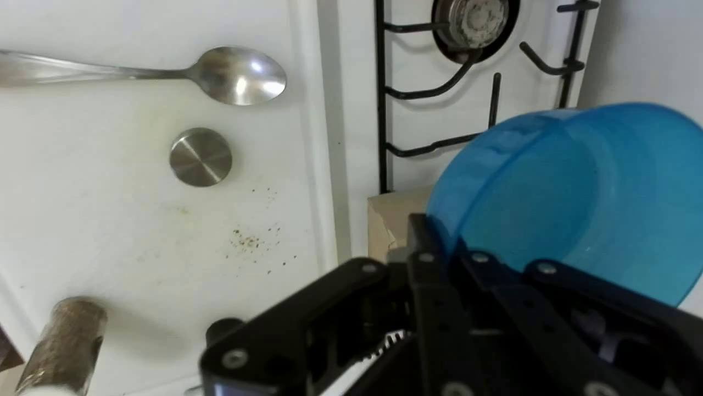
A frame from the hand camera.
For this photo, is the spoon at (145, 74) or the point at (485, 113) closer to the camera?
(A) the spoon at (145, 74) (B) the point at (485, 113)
(A) the spoon at (145, 74)
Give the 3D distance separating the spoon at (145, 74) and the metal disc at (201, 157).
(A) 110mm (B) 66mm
(B) 66mm
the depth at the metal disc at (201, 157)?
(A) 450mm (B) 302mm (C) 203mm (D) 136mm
(B) 302mm
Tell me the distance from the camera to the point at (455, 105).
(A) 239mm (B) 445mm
(B) 445mm
